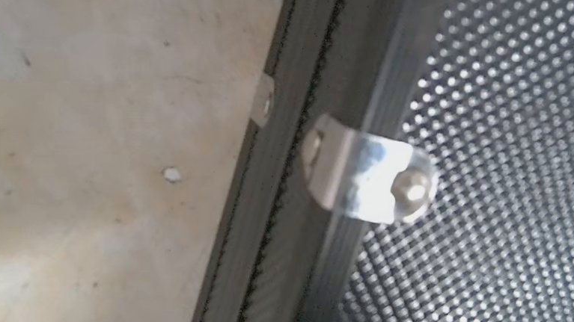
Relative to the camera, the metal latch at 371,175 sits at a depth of 6.9 cm.
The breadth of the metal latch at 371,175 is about 1.1 cm.
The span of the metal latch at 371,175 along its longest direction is 2.0 cm.
